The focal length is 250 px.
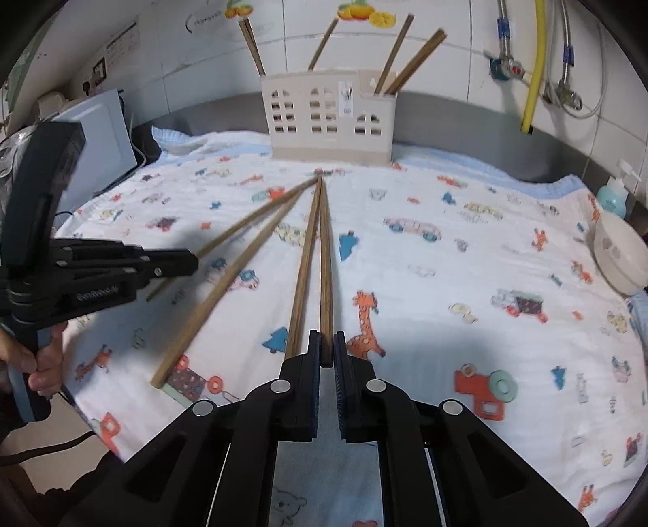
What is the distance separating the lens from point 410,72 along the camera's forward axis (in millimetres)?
211

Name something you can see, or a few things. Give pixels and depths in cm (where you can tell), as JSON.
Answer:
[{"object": "white appliance", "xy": [101, 142]}, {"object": "cream utensil holder", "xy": [330, 118], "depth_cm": 29.4}, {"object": "white bowl", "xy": [622, 260]}, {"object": "blue-capped bottle", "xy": [614, 197]}]

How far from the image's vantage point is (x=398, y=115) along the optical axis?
13.87 inches

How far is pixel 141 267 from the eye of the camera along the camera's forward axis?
127mm

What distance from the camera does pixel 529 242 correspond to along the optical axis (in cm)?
20.4

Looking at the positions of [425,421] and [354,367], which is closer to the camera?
[425,421]

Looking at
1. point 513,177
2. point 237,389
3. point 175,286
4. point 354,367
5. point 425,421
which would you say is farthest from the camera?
point 513,177

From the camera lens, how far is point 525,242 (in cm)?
20.4

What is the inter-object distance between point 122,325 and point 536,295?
351 mm

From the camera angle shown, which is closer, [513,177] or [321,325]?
[321,325]

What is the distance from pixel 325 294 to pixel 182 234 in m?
0.18

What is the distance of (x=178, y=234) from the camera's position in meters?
0.23

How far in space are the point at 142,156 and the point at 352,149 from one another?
59.2 centimetres

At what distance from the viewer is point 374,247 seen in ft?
0.67

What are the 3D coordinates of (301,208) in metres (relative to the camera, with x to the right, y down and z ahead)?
(-0.022, -0.069, 0.250)

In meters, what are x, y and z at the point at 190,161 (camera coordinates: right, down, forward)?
(-0.266, -0.229, 0.415)

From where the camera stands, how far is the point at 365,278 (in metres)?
0.18

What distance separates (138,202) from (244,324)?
13.03 inches
